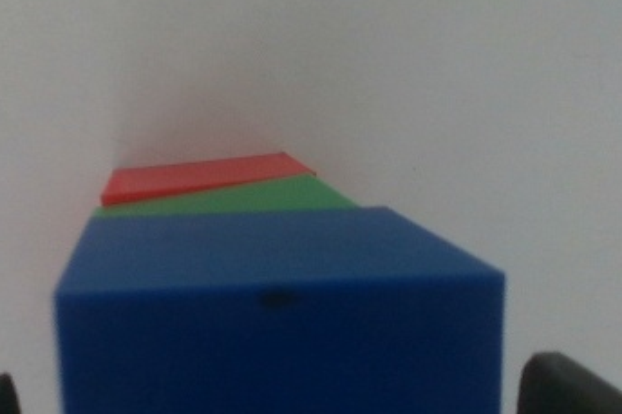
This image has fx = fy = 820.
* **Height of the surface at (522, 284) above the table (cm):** 0.0
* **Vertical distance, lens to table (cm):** 22.7
